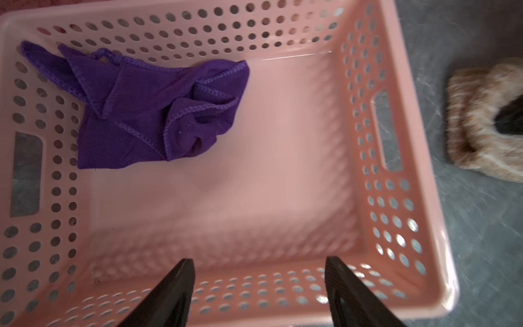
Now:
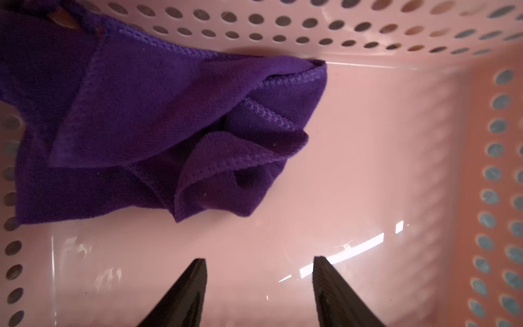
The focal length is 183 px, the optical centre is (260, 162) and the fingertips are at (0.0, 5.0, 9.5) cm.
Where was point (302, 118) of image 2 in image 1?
[237, 93]
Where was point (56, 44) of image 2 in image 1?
[102, 69]
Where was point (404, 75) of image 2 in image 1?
[297, 59]
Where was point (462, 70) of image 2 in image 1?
[331, 50]
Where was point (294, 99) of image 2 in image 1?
[230, 83]
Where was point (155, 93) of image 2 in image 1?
[151, 88]
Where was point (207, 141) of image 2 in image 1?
[177, 101]
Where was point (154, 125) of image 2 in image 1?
[151, 98]
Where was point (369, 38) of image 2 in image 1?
[262, 41]
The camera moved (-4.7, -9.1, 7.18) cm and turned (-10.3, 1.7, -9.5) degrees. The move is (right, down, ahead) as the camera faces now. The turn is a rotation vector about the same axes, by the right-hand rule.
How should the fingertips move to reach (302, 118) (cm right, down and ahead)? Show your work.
Same point in image 1: (237, 93)
Lens distortion: small, but non-square pixels can throw off triangulation
Depth by eye: about 12.9 cm
Right of the camera: about 3.0 cm
Down from the camera: about -2.8 cm
From the fingertips = (right, down, depth) - fingertips = (3.0, -2.8, 12.9) - (0.0, 5.0, 9.5) = (3.0, -7.8, 3.4) cm
Between the fingers? no
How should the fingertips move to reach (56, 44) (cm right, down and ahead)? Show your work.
Same point in image 1: (102, 69)
Lens distortion: small, but non-square pixels can throw off triangulation
Depth by eye: about 8.3 cm
Right of the camera: about -9.3 cm
Down from the camera: about -5.0 cm
From the fingertips = (right, down, depth) - fingertips = (-9.3, -5.0, 8.3) - (0.0, 5.0, 9.5) = (-9.3, -10.0, -1.2) cm
Between the fingers? no
